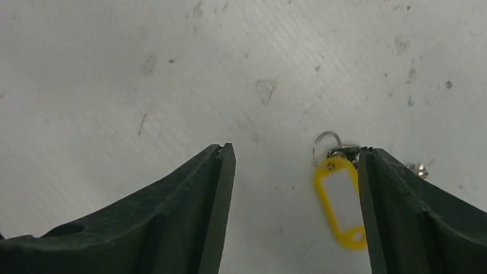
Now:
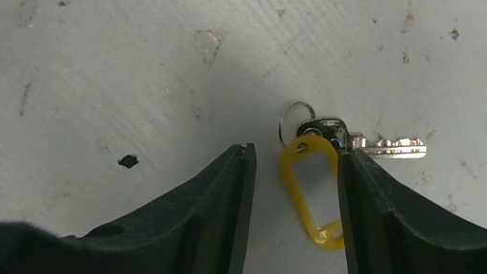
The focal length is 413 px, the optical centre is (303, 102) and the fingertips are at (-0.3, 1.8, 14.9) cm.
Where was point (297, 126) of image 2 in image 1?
[327, 150]
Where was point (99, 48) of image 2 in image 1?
[193, 91]
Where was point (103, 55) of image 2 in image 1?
[196, 96]
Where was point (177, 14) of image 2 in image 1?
[245, 69]
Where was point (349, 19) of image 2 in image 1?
[366, 73]
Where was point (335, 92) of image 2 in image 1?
[356, 126]
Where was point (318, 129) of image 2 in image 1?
[343, 152]
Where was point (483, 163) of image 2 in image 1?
[477, 187]
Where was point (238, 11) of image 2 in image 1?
[287, 67]
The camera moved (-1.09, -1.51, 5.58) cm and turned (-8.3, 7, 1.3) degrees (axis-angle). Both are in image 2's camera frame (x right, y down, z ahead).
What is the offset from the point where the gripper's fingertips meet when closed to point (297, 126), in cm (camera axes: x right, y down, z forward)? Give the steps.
Match in image 1: (327, 150)
Lens distortion: small
With the camera's turn undone = (327, 150) rotated by (8.3, -7, -1.3) degrees = (277, 90)
Parallax in y = 90 - 126 = -36 px
Pixels from centre = 90 - 102 = -12 px
Depth = (focal length · move down - pixels from centre · move ahead) / parallax = (413 · (-1.51) - (-12) · 5.58) / (-36) = (-623.63 - (-66.96)) / (-36) = -556.67 / (-36) = 15.5 cm
Right of the camera = (x - centre x) · depth / focal length = (297 - 303) · 15.5 / 413 = -0.2 cm
Down from the camera = (y - centre y) · depth / focal length = (126 - 102) · 15.5 / 413 = 0.9 cm
Offset = (right, down, depth) - fingertips = (-0.2, 0.9, 15.5) - (-0.3, 1.8, 14.9) = (0.1, -0.9, 0.6) cm
Between the fingers? maybe
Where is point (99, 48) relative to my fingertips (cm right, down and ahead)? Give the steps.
Match in image 1: (193, 91)
Lens distortion: small
With the camera's turn undone = (193, 91) rotated by (8.3, -7, -1.3) degrees = (134, 32)
Parallax in x = 134 - 99 = 35 px
Pixels from centre = 134 - 303 = -169 px
Depth = (focal length · move right - pixels from centre · move ahead) / parallax = (413 · (-1.09) - (-169) · 5.58) / 35 = (-450.17 - (-943.02)) / 35 = 492.85 / 35 = 14.1 cm
Right of the camera = (x - centre x) · depth / focal length = (99 - 303) · 14.1 / 413 = -7.0 cm
Down from the camera = (y - centre y) · depth / focal length = (48 - 102) · 14.1 / 413 = -1.8 cm
Offset = (right, down, depth) - fingertips = (-7.0, -1.8, 14.1) - (-0.3, 1.8, 14.9) = (-6.7, -3.6, -0.8) cm
Between the fingers? no
